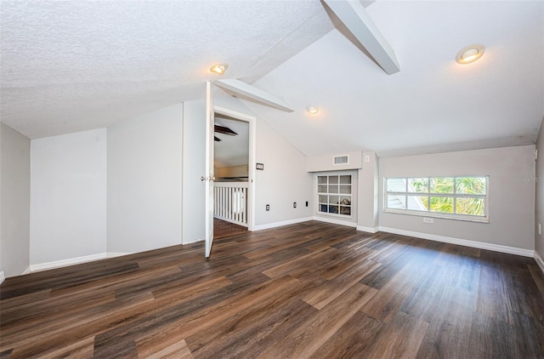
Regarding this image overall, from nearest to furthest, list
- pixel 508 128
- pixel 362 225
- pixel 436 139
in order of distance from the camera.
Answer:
pixel 508 128, pixel 436 139, pixel 362 225

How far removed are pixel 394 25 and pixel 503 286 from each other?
2523mm

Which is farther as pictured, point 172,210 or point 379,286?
point 172,210

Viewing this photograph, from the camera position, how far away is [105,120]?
247 cm

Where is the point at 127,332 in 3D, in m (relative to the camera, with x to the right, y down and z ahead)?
(-0.87, 0.91, 1.14)

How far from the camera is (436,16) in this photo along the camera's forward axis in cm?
151

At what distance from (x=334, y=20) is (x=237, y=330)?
101 inches

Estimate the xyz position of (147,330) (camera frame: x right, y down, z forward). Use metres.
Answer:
(-0.76, 0.92, 1.16)

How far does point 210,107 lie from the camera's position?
7.61 ft

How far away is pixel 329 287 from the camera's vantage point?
1.67 m

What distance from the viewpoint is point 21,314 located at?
1.27m

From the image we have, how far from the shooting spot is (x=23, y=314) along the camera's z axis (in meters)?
1.27

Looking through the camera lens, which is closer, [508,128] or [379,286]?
[379,286]

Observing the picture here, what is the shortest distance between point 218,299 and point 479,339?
5.53ft

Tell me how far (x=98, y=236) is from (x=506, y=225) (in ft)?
18.5

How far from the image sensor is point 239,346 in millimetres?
1053

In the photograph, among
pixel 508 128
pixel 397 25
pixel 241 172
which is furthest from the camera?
pixel 241 172

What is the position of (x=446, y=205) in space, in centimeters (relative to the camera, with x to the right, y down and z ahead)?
(284, 42, 310)

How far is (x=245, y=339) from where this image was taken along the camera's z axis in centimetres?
110

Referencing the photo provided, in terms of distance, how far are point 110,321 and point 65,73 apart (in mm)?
1692

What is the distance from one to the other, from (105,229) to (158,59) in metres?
2.57

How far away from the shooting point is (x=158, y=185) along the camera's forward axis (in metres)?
2.74

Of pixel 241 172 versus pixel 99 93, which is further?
pixel 241 172
